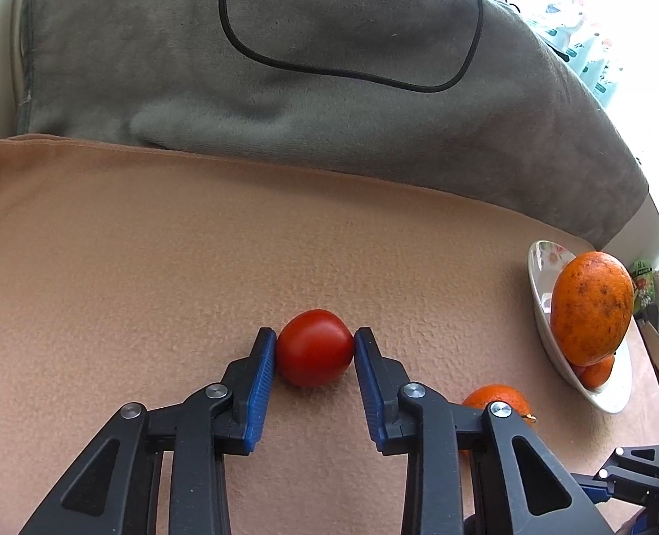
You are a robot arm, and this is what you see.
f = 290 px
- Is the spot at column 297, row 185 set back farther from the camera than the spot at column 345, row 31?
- Yes
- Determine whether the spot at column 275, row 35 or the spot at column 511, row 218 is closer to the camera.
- The spot at column 275, row 35
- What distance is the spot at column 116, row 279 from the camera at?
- Approx. 11.4 centimeters
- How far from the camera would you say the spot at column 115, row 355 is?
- Approx. 9.5 centimeters
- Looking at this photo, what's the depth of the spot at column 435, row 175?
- Approx. 21.2 centimeters
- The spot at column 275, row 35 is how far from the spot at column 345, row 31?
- Approx. 4.0 centimeters
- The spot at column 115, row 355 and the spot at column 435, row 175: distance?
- Approx. 23.7 centimeters
